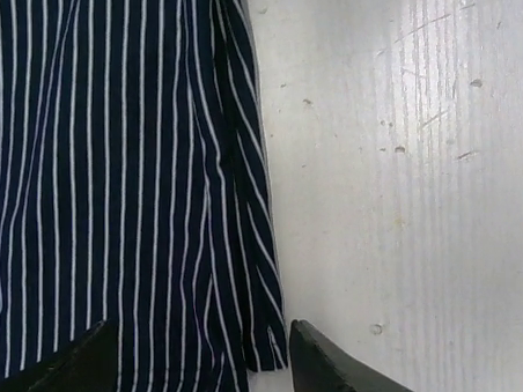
- sideways alignment to the striped cloth @ [59, 171]: left by 5.6cm
- remaining TCP advance to the striped cloth @ [59, 171]: 5.6cm
